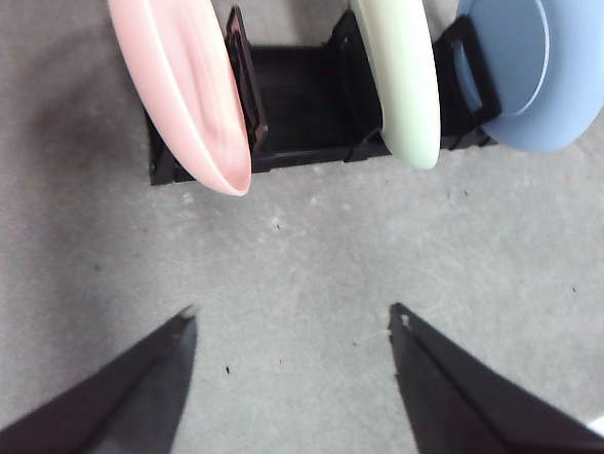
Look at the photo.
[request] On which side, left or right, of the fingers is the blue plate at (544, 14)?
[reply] Hmm, right.
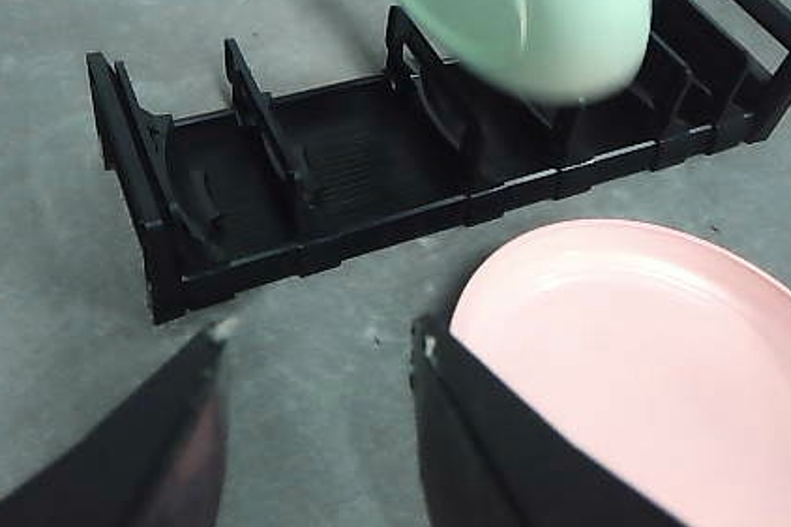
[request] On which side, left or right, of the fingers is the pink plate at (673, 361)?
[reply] Hmm, right.
